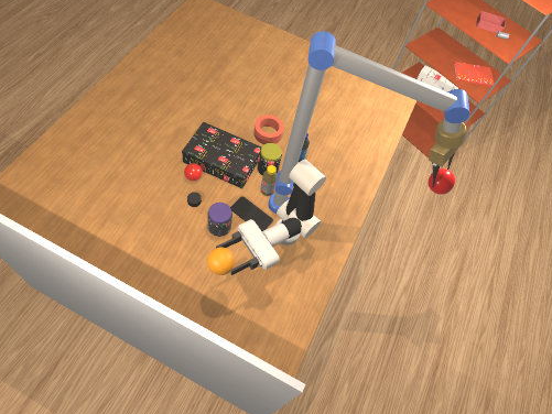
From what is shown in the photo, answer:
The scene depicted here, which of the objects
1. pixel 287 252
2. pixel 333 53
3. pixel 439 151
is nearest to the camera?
pixel 333 53

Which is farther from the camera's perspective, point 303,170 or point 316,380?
point 316,380

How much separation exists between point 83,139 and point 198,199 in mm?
503

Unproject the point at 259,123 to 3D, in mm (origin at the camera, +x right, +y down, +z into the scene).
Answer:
(-64, -319, 1654)

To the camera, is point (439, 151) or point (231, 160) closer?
point (439, 151)

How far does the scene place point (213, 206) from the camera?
1.386 meters

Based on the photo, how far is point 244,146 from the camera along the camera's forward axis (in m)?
1.562

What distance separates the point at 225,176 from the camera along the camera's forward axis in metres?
1.535

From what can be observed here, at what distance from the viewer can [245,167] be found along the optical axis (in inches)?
59.73

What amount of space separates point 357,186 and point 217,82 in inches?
28.67

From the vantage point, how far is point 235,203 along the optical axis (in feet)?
4.959

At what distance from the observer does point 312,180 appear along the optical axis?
1.166m

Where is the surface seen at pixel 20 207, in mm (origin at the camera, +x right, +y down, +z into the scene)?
(-839, 1, 1403)

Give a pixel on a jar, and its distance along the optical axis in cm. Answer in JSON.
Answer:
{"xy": [269, 158], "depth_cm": 150.0}

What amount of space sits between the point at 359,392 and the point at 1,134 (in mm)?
2282

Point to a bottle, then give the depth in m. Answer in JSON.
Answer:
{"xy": [269, 181], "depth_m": 1.473}

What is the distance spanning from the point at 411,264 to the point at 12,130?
2298 millimetres

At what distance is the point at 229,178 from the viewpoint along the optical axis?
1534 millimetres

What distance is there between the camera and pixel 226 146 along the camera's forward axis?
5.091ft
